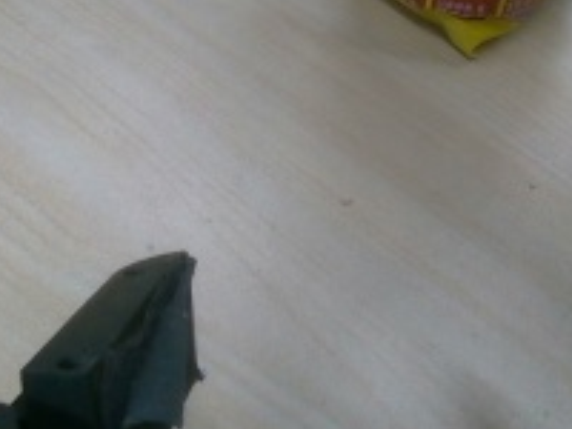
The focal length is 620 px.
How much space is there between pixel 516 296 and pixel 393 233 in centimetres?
3.1

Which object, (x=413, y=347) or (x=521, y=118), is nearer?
(x=413, y=347)

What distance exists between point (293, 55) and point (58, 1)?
65 millimetres

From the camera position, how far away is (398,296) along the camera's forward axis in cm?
13.6

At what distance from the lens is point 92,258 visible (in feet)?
0.458

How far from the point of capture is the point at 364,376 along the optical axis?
0.128 meters

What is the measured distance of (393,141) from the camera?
0.510ft

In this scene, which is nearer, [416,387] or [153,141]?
[416,387]

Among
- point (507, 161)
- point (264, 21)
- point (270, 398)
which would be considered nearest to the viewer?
point (270, 398)

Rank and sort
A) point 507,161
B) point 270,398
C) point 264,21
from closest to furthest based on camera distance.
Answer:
point 270,398 < point 507,161 < point 264,21

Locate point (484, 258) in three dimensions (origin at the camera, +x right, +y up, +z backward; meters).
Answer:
(0.046, -0.010, -0.141)

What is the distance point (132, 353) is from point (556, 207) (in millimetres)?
113

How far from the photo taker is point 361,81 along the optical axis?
0.164m

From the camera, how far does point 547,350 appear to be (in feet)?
0.428

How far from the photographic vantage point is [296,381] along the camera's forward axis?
0.127m

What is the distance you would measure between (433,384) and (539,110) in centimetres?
8.0

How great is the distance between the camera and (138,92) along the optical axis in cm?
16.1

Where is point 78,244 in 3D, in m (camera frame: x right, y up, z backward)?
(-0.045, -0.007, -0.141)

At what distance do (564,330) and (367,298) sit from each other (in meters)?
0.045

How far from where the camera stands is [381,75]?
0.165 m

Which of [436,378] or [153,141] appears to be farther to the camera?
[153,141]

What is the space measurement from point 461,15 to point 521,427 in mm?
102

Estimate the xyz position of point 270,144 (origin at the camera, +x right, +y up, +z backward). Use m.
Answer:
(-0.003, 0.017, -0.155)
